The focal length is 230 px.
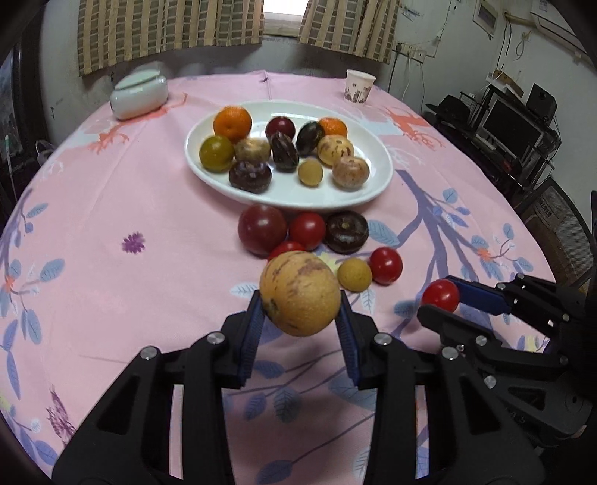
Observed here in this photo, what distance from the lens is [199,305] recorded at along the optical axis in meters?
0.151

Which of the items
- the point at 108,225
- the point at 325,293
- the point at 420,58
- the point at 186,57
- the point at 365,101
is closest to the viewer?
the point at 325,293

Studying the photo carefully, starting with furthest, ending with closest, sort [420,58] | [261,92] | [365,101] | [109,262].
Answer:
[420,58] → [365,101] → [261,92] → [109,262]

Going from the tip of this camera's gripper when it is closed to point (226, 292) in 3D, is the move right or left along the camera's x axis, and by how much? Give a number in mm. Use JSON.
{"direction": "left", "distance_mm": 54}

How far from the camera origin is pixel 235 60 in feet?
2.664

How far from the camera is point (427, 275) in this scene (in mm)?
199

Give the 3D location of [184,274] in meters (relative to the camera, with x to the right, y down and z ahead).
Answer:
(-0.090, 0.029, 0.165)

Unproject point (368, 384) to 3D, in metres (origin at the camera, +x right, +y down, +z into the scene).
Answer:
(0.025, 0.052, 0.067)

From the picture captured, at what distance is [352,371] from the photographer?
0.245 feet

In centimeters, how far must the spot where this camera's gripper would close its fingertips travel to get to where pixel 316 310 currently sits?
3.9

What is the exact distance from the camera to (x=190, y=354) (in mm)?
66

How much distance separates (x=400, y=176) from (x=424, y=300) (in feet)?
0.736

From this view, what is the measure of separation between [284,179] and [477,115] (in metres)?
1.651

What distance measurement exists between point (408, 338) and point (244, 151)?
234mm

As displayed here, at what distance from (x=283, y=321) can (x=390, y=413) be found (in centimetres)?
6.2

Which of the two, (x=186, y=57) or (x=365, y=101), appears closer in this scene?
(x=365, y=101)

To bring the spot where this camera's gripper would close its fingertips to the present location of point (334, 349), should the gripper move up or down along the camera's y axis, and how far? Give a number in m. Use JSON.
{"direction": "down", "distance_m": 0.044}

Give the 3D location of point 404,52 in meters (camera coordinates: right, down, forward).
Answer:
(0.595, -1.034, 0.868)

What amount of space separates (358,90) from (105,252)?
0.558 m

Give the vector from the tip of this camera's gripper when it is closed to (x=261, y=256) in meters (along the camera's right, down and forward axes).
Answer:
(-0.030, -0.018, 0.057)

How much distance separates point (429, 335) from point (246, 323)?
156 mm

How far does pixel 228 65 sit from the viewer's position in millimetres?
820

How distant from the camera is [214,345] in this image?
73mm

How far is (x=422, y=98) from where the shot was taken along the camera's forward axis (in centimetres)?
109.5

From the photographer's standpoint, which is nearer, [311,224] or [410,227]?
[311,224]

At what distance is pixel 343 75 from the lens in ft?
3.186

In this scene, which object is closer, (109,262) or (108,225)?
(109,262)
